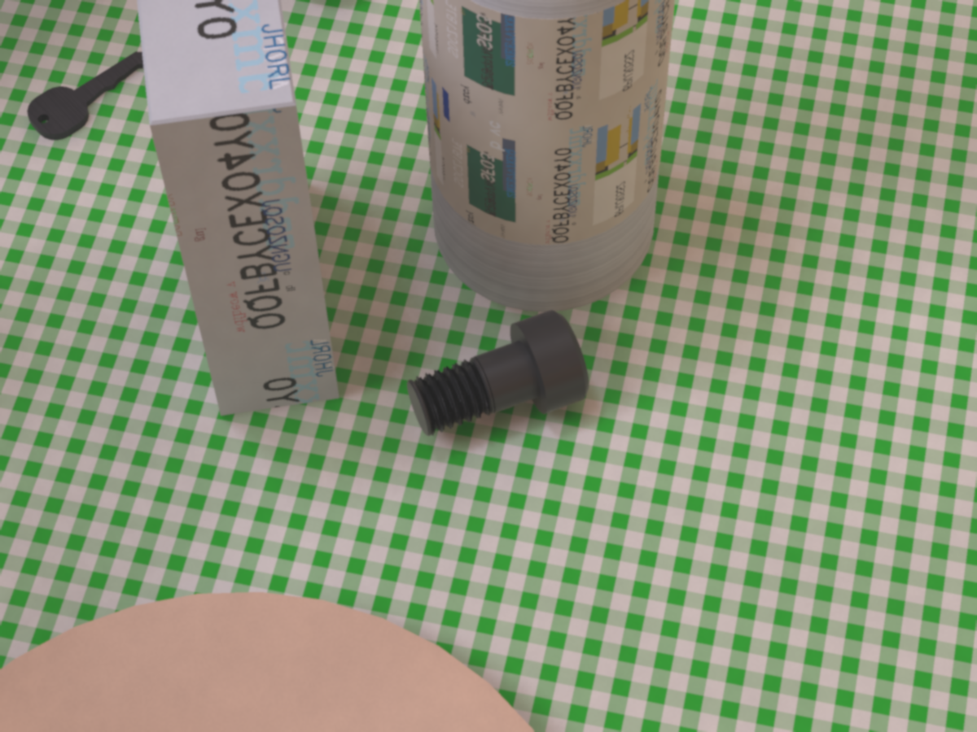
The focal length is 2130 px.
For the log: distance between the box at (239, 197) and the bolt at (506, 376)? Round it. Reply in plain English.
Answer: As the crow flies, the box at (239, 197) to the bolt at (506, 376) is 5 inches.
Now find how far the surface at (77, 586) is from the key at (76, 102). Round it. Reply in plain English.
Answer: The real-world distance between the key at (76, 102) and the surface at (77, 586) is approximately 7 inches.
Give me the range from the camera to the bolt at (506, 376). Round it. Reply in plain English.
Answer: The range from the camera to the bolt at (506, 376) is 27 inches.
Tell me the distance from the viewpoint to the key at (76, 102). Round it. Reply in plain English.
Answer: The key at (76, 102) is at a depth of 30 inches.
Please determine whether the box at (239, 197) is closer to the camera than the surface at (300, 49).
Answer: Yes.
How far off is the surface at (646, 371) from whoever took this picture? Round it. Reply in plain English.
Answer: From the look of it, the surface at (646, 371) is 28 inches from the camera.
